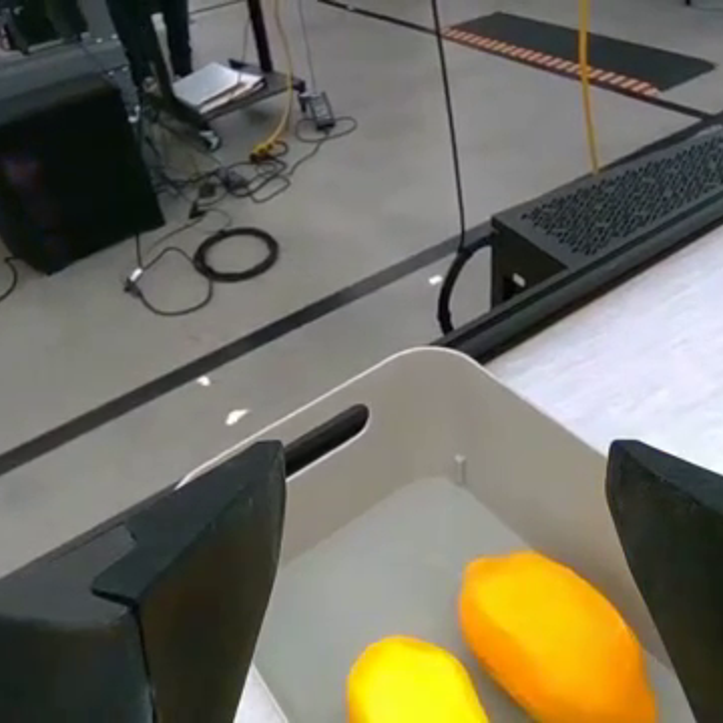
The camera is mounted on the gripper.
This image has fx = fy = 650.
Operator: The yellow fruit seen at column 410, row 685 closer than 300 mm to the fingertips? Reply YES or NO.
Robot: YES
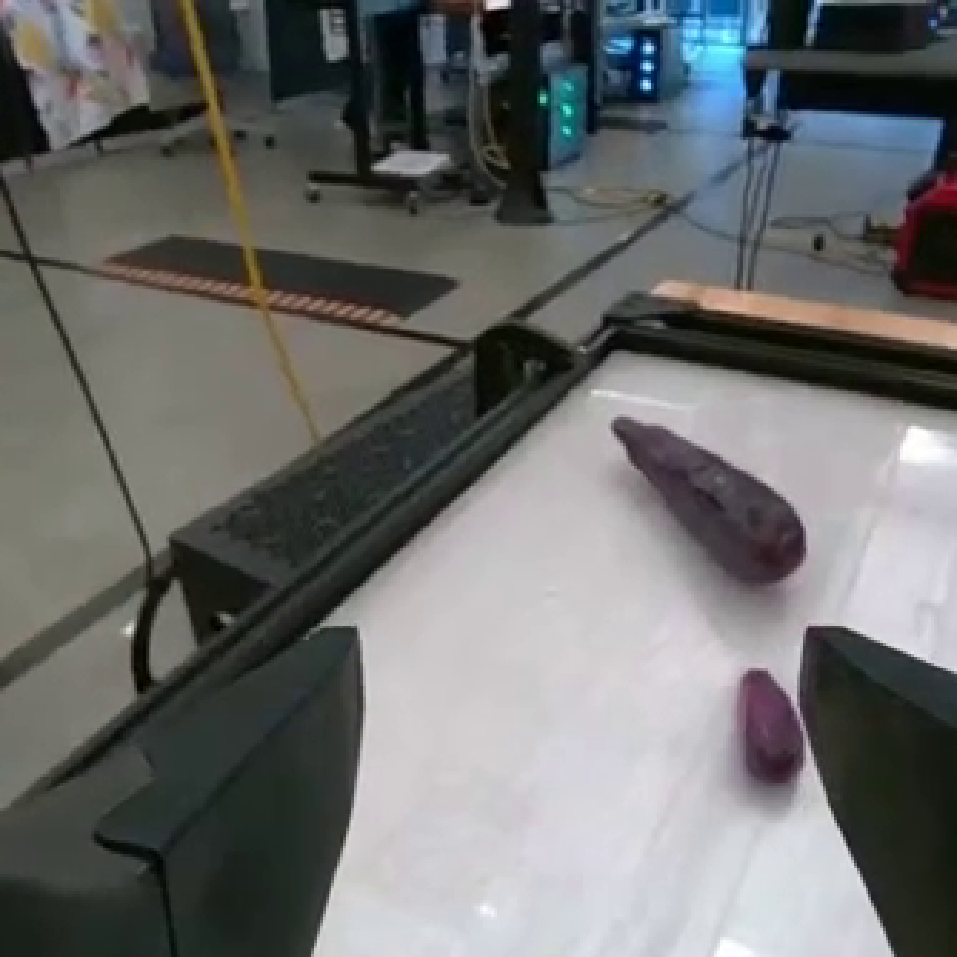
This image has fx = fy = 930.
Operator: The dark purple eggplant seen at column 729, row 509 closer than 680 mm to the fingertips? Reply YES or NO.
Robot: YES
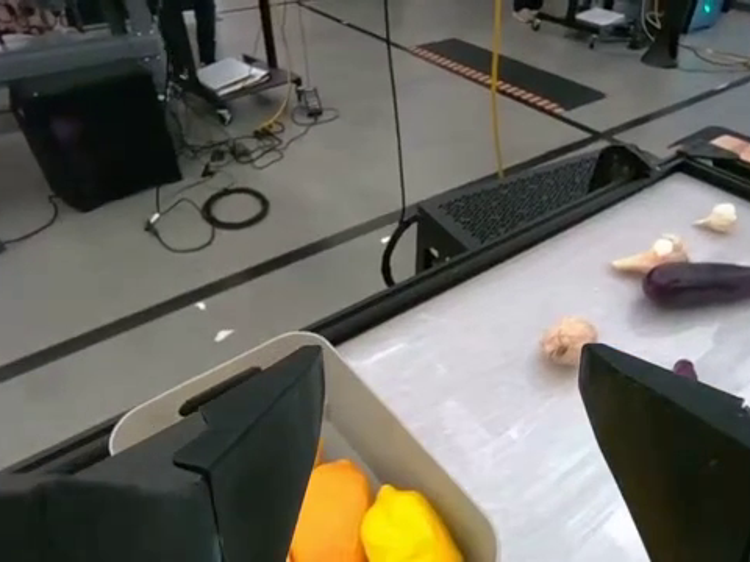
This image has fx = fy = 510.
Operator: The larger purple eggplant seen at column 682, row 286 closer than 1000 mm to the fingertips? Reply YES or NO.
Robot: YES
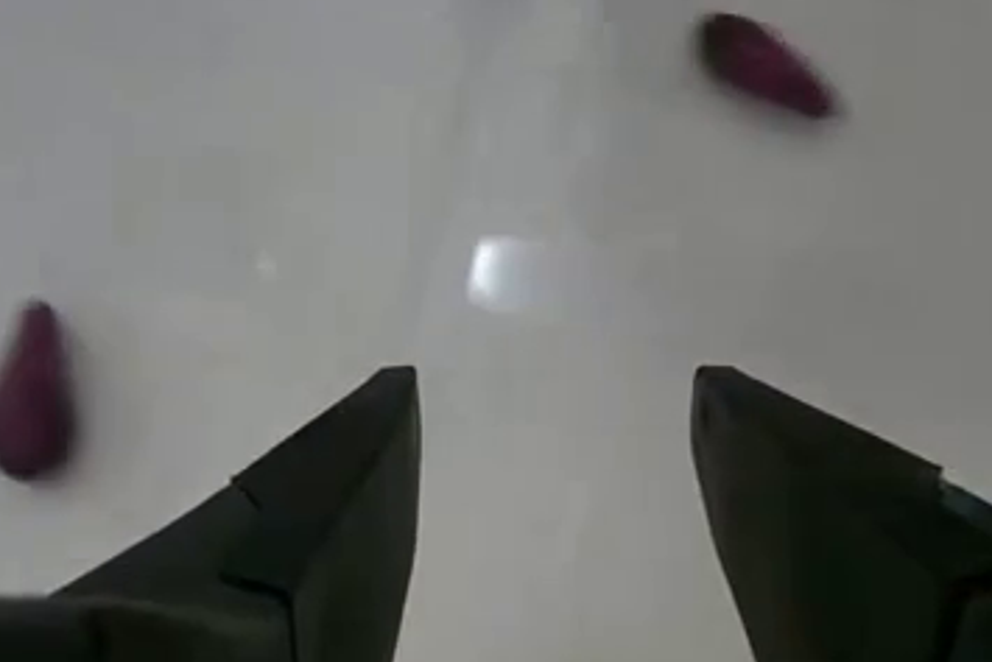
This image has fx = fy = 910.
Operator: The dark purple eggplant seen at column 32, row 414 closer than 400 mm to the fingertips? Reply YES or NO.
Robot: YES
